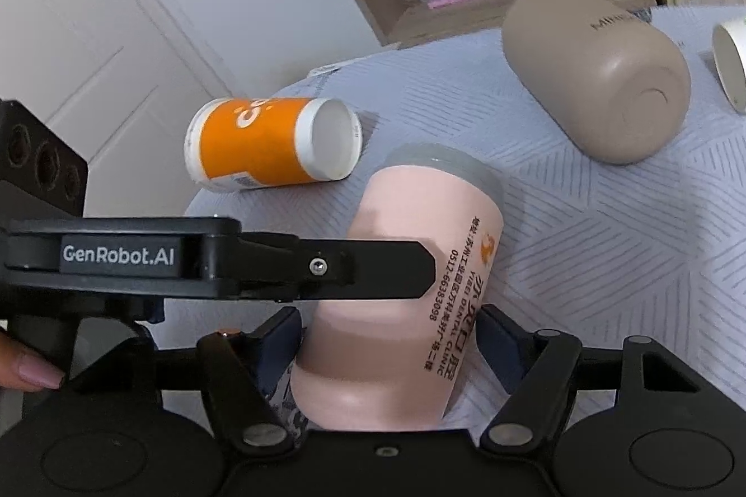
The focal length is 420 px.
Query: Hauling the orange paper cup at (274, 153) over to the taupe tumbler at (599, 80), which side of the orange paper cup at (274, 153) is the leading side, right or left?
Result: right
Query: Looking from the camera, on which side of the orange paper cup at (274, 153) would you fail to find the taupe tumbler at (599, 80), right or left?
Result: left
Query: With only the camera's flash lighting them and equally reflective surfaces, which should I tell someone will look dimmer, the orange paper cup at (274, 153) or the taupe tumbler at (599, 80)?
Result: the orange paper cup
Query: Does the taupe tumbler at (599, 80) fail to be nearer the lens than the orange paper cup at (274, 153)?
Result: no
